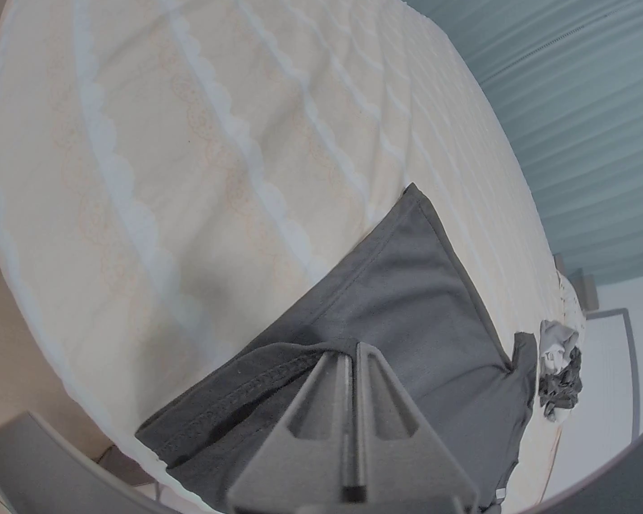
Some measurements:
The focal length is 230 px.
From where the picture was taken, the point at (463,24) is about 32in away.
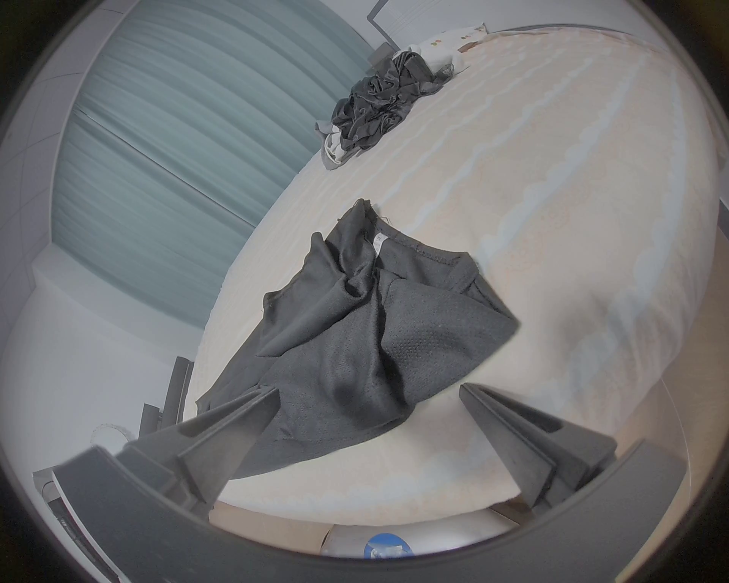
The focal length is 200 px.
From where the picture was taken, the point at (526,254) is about 3in away.
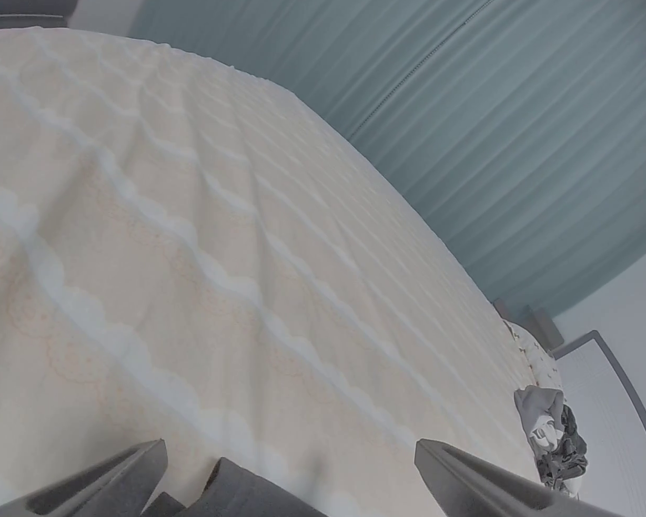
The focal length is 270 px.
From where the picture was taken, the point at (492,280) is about 64in away.
